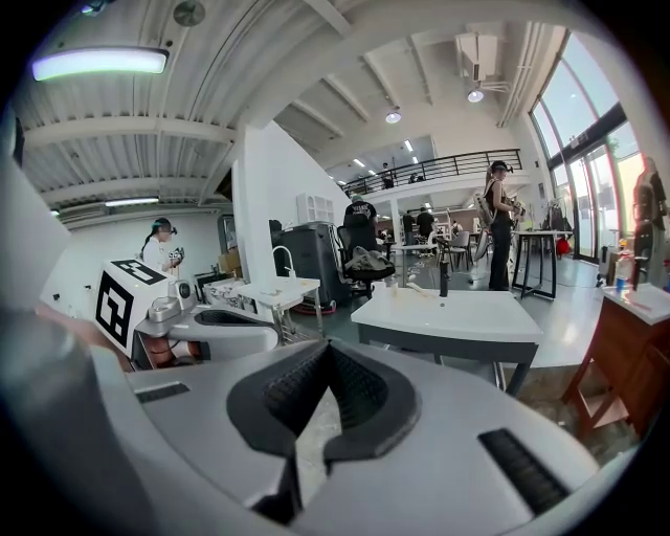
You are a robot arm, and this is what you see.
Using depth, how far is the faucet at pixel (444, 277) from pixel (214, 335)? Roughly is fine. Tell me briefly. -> Measured in 3D, the distance from the faucet at pixel (444, 277) to pixel (214, 335) is 3 feet.
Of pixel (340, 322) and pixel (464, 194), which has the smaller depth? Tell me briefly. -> Between pixel (340, 322) and pixel (464, 194), the one more in the foreground is pixel (340, 322).
